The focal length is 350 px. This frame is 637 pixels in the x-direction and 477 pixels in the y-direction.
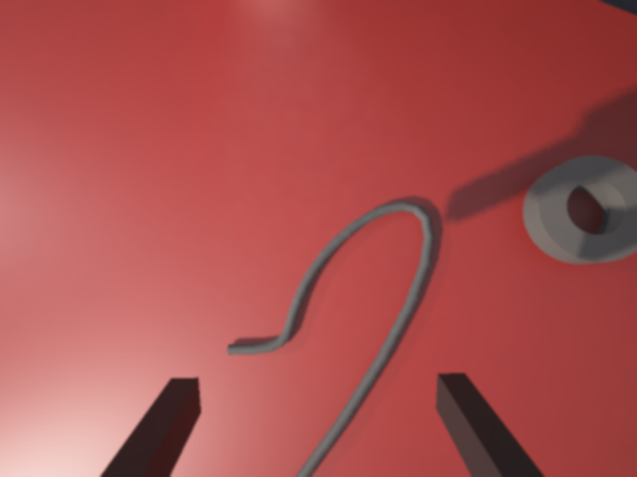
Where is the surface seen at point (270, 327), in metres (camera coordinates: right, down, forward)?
(-0.031, 0.058, 0.232)

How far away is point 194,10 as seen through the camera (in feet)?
0.885

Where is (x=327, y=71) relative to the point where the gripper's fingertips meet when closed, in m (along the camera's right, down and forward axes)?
(0.007, -0.179, 0.116)

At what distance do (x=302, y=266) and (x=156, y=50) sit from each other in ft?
0.656

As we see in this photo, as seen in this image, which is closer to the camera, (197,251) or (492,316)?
(492,316)

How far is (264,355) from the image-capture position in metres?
0.230

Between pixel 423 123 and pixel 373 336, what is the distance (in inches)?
5.74

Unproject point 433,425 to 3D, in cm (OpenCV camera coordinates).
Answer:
(7.0, 11.4, 21.4)

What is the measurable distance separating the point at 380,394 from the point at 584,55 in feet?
0.854

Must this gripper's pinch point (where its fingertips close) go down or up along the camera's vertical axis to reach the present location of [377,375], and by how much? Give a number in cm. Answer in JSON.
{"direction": "down", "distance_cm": 2.7}

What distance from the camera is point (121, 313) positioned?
24.3 cm

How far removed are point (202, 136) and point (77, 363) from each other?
17.9 centimetres

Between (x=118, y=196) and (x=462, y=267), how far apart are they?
24.2 centimetres

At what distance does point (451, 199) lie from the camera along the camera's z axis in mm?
232

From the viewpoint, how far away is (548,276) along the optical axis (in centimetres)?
22.0

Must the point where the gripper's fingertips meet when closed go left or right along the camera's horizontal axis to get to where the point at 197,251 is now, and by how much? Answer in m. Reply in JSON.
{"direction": "left", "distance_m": 0.084}

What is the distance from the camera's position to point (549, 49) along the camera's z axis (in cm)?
23.9

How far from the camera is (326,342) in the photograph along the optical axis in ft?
0.746

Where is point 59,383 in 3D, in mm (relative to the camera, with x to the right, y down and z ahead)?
(-177, 99, 241)

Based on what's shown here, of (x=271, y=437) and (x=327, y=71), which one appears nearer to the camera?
(x=271, y=437)

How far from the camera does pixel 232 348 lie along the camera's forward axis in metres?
0.226

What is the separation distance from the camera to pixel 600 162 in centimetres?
20.7

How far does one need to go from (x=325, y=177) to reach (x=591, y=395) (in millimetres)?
209

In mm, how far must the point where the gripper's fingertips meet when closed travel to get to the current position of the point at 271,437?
113
